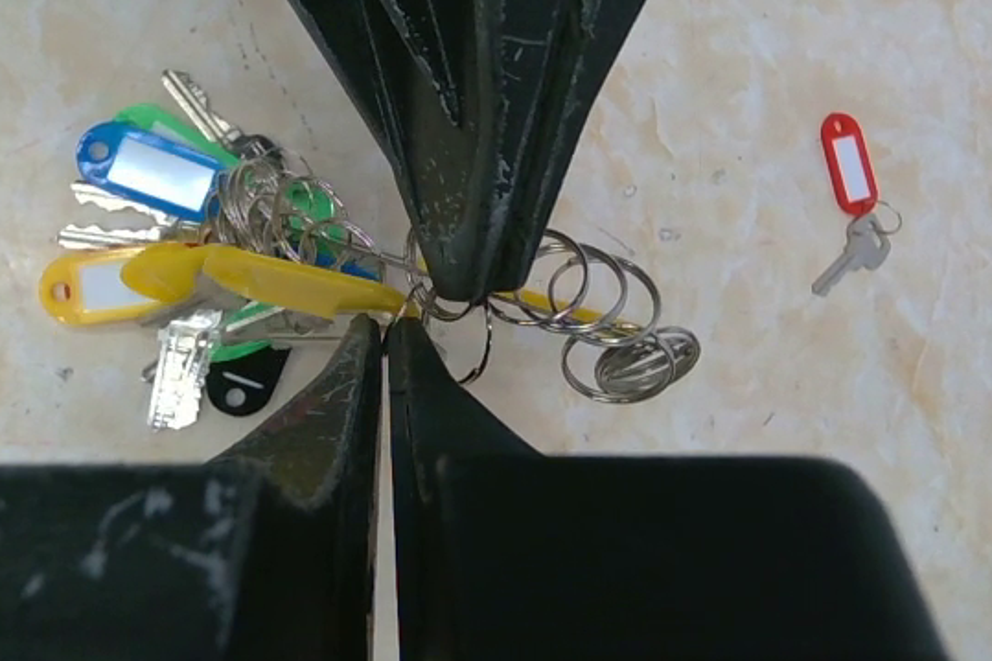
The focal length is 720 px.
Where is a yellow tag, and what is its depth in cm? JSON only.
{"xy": [81, 288], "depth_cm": 21.4}
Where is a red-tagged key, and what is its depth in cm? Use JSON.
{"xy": [845, 150], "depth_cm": 33.0}
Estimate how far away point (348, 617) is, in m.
0.062
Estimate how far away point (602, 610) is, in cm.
3.0
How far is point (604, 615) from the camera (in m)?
0.030
